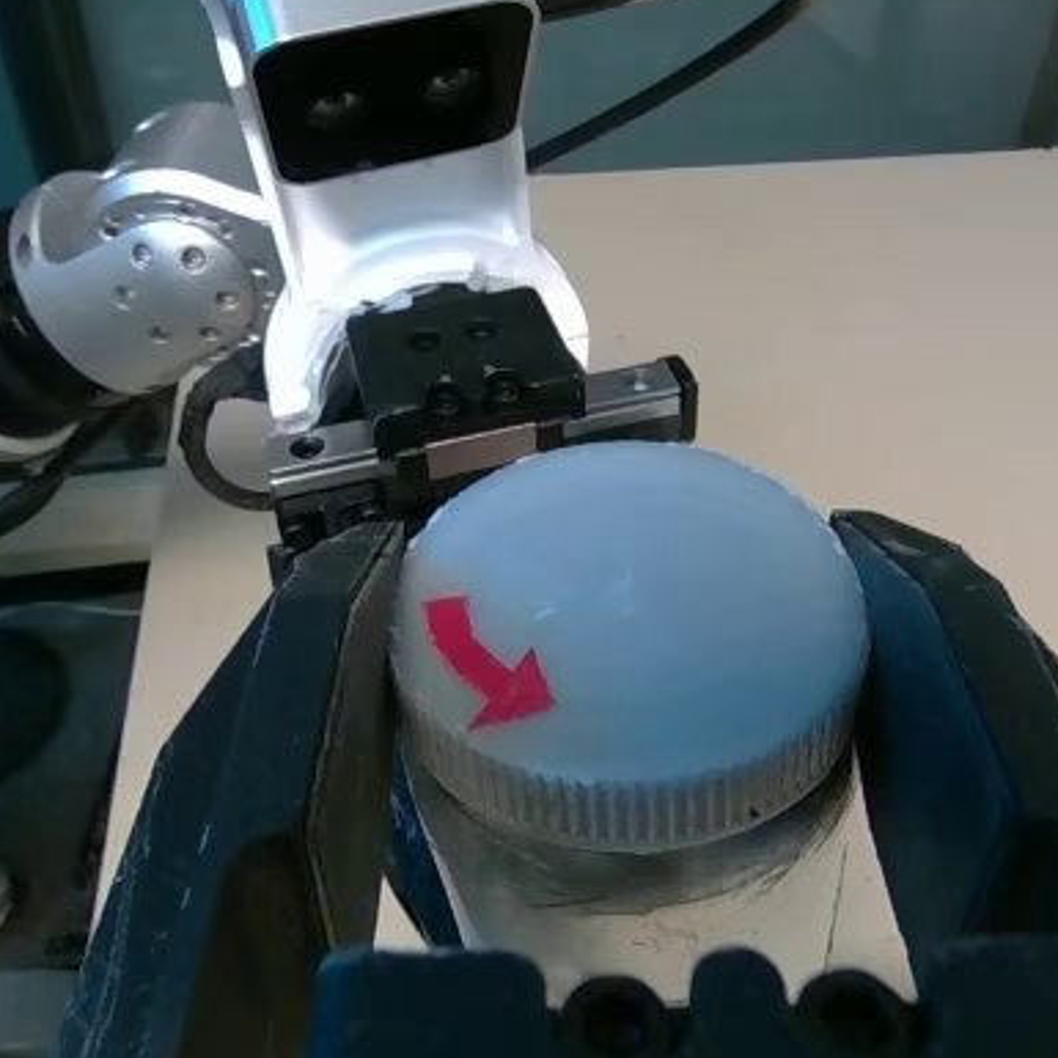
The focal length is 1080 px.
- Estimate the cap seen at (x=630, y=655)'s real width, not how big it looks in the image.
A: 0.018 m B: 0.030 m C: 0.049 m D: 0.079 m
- C: 0.049 m
